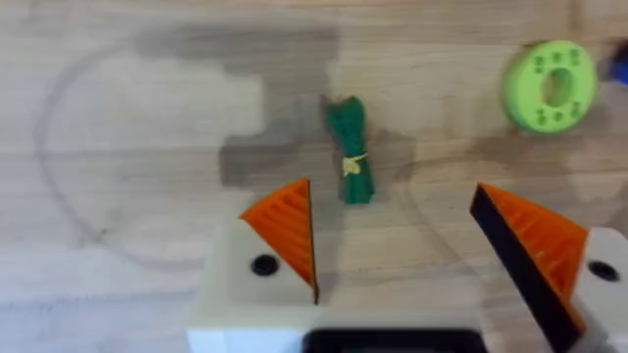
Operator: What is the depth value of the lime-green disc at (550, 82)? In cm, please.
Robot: 37.0 centimeters
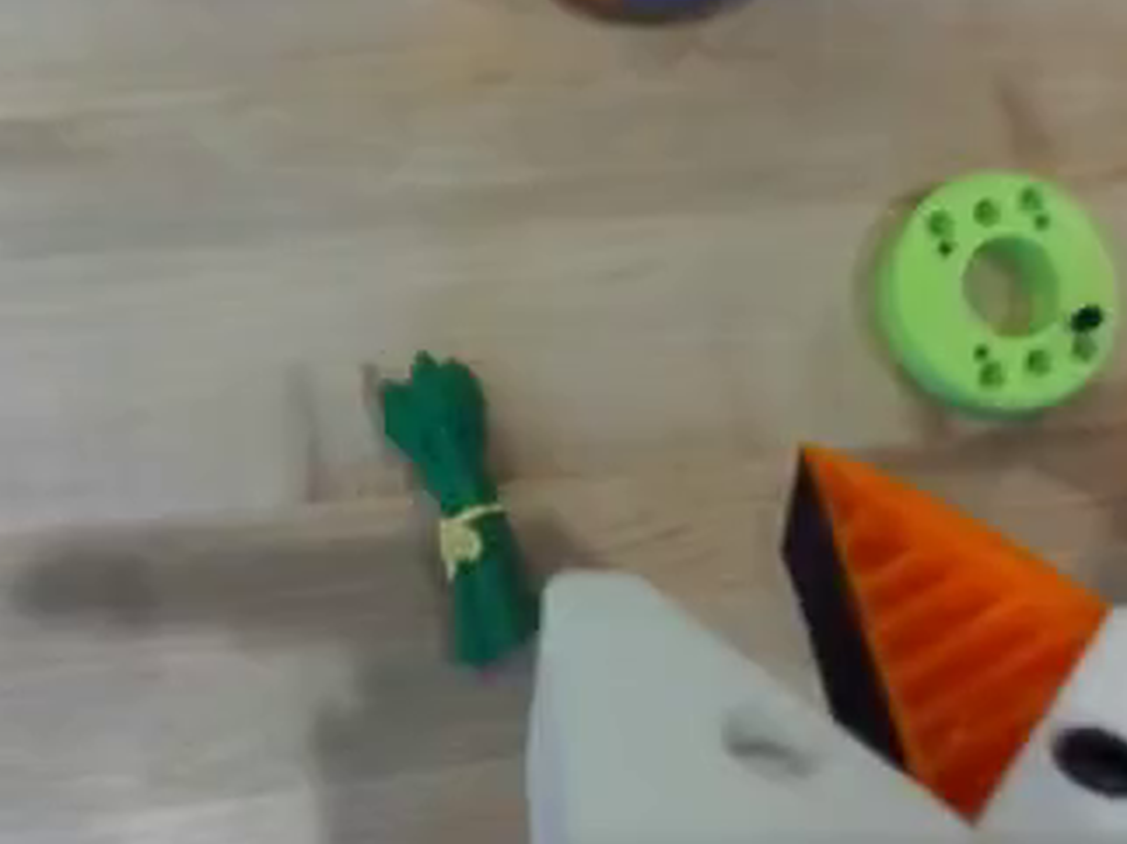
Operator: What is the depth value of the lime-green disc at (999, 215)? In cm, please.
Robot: 46.8 centimeters
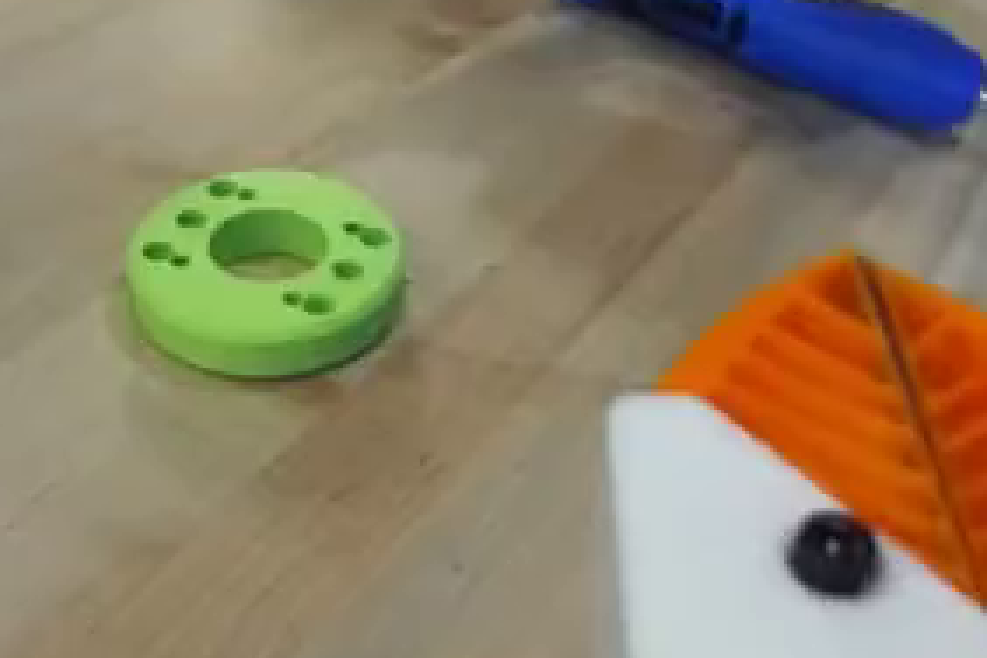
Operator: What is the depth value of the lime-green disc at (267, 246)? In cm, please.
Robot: 43.7 centimeters
